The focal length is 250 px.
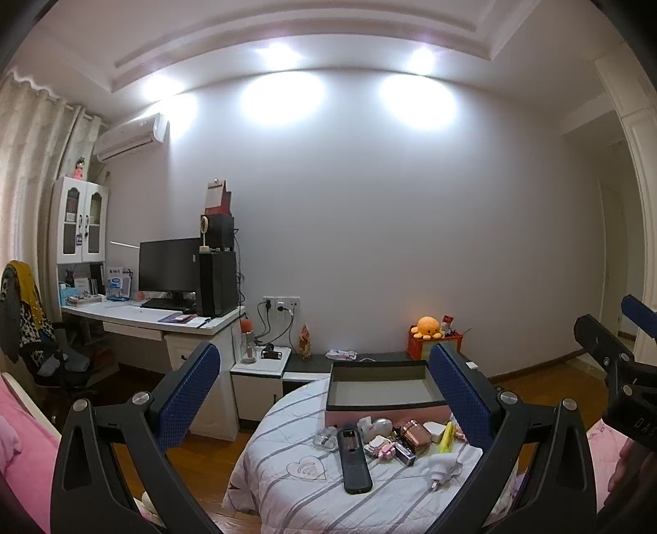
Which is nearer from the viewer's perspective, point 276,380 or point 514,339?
point 276,380

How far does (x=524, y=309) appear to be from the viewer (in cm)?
156.4

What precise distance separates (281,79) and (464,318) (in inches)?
88.72

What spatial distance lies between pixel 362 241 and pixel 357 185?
0.370 metres

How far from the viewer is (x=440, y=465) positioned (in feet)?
0.991

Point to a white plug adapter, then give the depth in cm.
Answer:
[443,466], 29.9 cm

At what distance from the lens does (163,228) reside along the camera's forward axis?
5.278ft

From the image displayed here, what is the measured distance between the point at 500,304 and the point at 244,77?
8.817 ft

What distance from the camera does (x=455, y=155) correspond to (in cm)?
152.4

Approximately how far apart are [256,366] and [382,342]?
0.823 metres

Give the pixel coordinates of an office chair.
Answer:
[49, 361]

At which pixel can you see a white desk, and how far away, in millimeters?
(152, 316), 1212 millimeters

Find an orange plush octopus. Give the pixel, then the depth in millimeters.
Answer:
(426, 327), 1400 millimeters

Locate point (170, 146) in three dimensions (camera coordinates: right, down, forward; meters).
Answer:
(-1.212, -0.988, 1.578)

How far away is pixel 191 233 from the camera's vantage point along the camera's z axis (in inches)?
63.06

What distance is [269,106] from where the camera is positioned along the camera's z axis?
5.055ft

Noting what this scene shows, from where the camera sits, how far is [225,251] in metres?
1.386

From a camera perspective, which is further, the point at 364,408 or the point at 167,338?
the point at 167,338

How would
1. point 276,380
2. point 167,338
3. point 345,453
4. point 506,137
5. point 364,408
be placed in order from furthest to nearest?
point 506,137 > point 276,380 > point 167,338 > point 364,408 > point 345,453

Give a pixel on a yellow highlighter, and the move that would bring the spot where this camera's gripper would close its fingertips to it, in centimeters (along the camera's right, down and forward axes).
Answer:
(447, 438), offset (23.2, 27.7, 22.1)

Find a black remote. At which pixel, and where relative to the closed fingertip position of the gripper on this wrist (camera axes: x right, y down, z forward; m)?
(354,462), offset (0.052, 0.282, 0.196)

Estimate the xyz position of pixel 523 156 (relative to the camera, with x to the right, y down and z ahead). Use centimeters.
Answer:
(173.7, -98.3, 149.6)

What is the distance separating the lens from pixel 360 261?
1.580m
